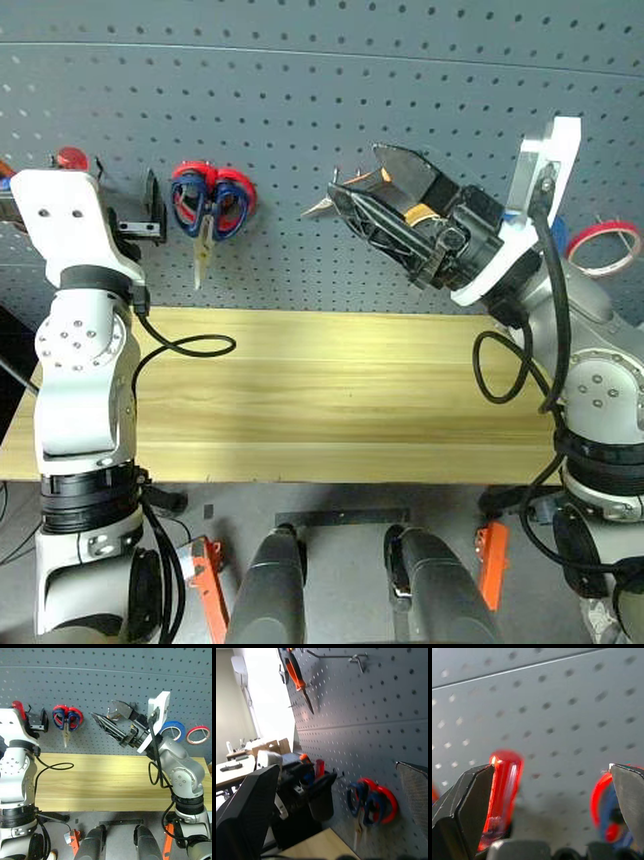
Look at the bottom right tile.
distance from the red-handled screwdriver seen at column 503, row 789 to the point at column 447, row 758 (centimeters): 12.5
3D dist the point at column 628, row 687 to the point at column 552, row 769 (centimeters): 10.0
distance from camera to the red-handled screwdriver seen at column 503, row 789 (centimeters): 12.0
the point at column 638, row 705 / the point at column 484, row 732 distance (centimeters): 14.8
